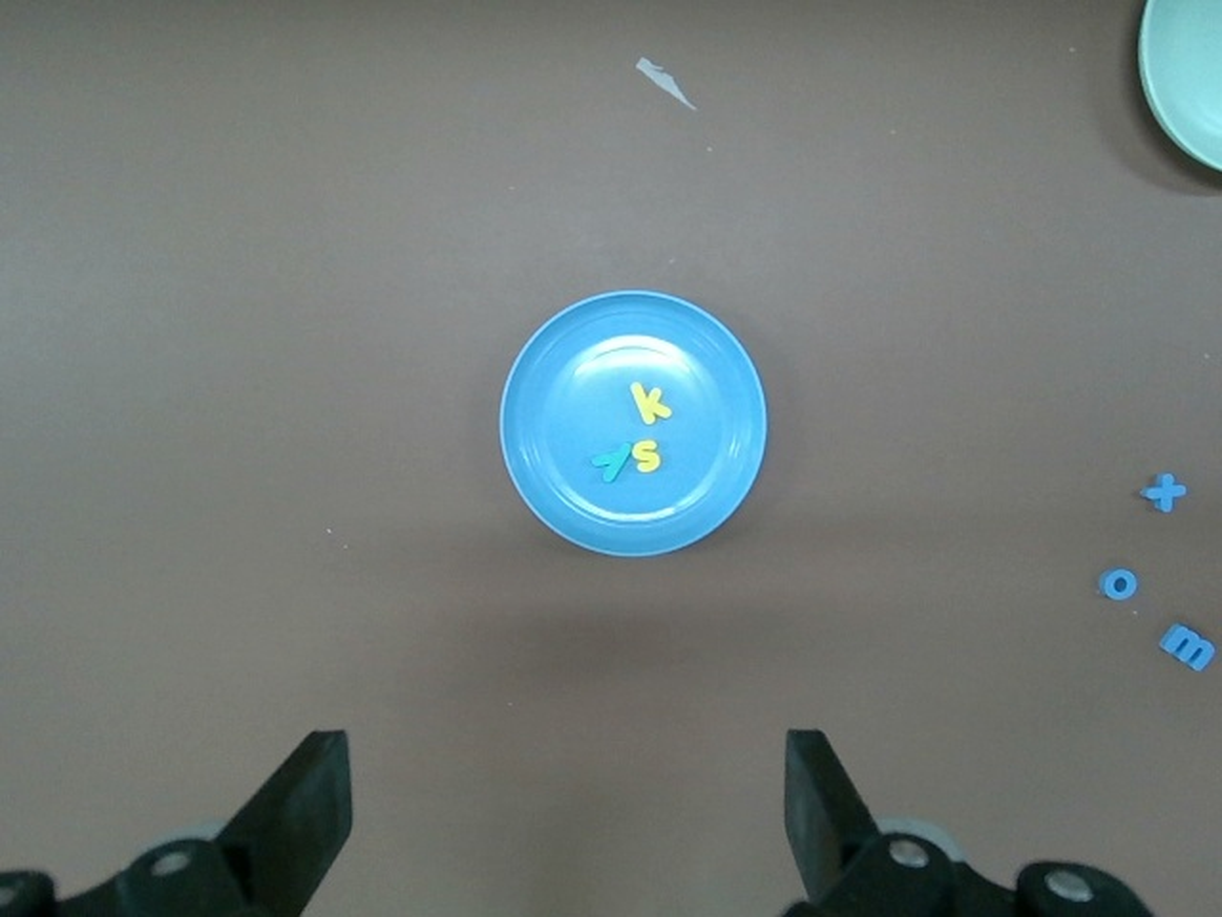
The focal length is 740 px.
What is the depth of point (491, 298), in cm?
56.5
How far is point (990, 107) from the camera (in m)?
0.542
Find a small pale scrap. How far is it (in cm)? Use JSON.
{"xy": [663, 81], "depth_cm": 54.4}
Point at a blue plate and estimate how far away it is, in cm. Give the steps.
Position in the image: (634, 419)
Edges: (501, 423), (764, 423)
Span in the image = 764 − 501 = 263 px
Physical span ≈ 19.5 cm
Depth = focal length × physical span / span in the image = 740 × 19.5 / 263 = 54.9 cm
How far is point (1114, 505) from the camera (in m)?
0.573
